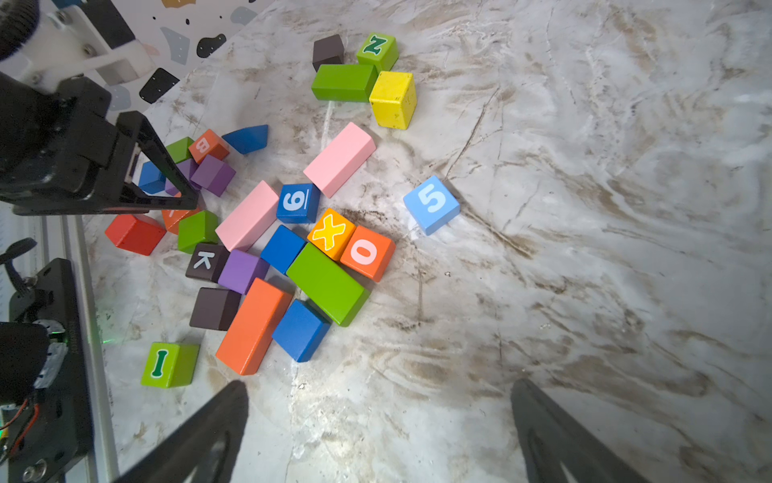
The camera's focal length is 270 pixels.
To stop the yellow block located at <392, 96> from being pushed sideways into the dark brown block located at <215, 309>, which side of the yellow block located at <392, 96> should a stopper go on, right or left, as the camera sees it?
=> left
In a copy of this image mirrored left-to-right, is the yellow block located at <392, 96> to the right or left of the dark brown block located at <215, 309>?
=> left
